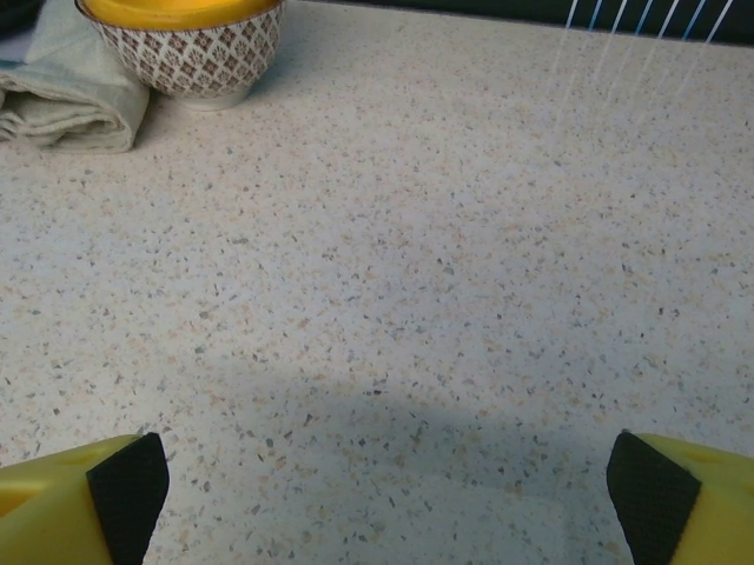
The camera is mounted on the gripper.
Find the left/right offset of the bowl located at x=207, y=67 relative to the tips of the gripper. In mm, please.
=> Close to 97 mm left.
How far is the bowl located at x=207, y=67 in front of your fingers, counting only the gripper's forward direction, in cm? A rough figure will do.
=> 21 cm forward.
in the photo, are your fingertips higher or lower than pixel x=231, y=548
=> In the photo, the fingertips appear higher than pixel x=231, y=548.
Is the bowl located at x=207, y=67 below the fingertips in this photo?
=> No.
